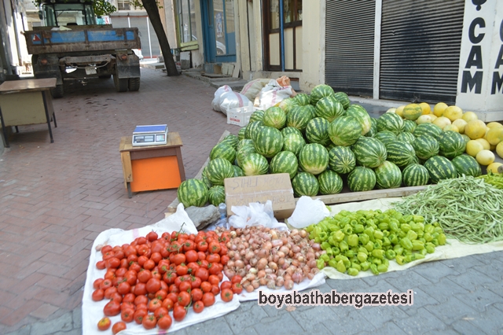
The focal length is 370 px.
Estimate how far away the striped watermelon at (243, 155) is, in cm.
451.2
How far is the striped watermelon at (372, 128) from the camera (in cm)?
473.4
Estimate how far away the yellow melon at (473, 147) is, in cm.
474.6
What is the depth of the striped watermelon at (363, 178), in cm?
423.4
